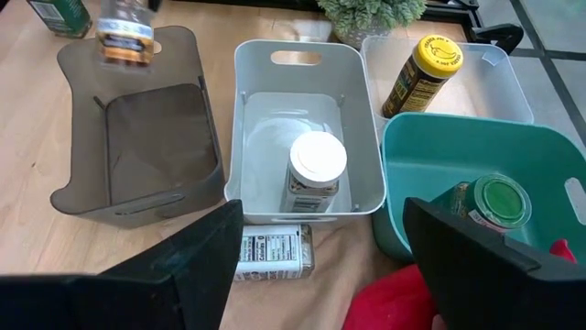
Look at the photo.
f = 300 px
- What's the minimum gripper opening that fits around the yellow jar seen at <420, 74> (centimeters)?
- Close to 4.7 centimeters.
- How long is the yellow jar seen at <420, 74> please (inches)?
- My estimate is 4.5 inches.
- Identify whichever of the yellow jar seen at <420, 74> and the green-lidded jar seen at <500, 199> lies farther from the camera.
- I'd go with the yellow jar.
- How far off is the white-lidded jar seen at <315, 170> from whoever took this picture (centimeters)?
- Somewhere near 22.8 centimeters.
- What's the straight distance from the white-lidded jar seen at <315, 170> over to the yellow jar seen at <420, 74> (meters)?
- The distance is about 0.173 meters.
